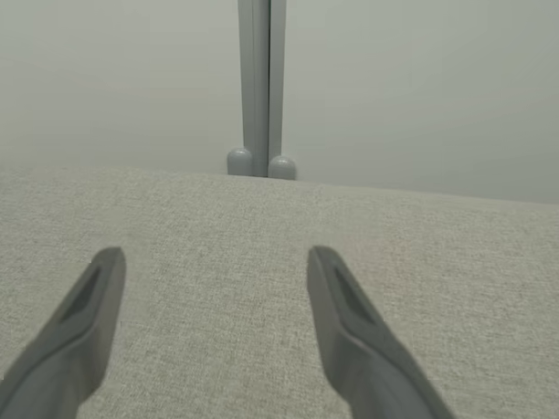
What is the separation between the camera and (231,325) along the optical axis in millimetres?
213

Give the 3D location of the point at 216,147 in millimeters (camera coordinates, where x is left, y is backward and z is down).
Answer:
(96, -675, -94)

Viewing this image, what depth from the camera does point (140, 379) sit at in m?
0.184

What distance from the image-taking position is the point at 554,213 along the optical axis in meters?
0.331

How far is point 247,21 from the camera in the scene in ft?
1.868

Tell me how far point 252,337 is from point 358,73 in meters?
0.438

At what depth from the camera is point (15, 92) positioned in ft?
2.216

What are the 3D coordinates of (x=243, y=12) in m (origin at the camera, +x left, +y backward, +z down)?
(0.047, -0.564, -0.246)

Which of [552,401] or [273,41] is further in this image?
[273,41]

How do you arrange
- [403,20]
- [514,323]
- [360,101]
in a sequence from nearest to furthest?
[514,323] < [403,20] < [360,101]

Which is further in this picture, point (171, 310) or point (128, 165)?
point (128, 165)

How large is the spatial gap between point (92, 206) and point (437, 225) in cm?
23.2

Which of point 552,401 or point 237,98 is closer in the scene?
point 552,401

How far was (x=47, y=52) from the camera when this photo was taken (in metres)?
0.629

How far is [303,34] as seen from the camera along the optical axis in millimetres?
553

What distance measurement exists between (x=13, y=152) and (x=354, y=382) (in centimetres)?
83.2

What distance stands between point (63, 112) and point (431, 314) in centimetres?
65.0

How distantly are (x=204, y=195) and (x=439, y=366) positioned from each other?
19.0 cm

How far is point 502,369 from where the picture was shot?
0.204 m

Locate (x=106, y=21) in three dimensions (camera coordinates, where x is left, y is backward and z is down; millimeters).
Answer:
(237, -590, -259)

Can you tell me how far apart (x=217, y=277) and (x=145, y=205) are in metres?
0.099

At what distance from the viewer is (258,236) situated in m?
0.278

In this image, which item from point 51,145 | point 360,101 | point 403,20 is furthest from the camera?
point 51,145
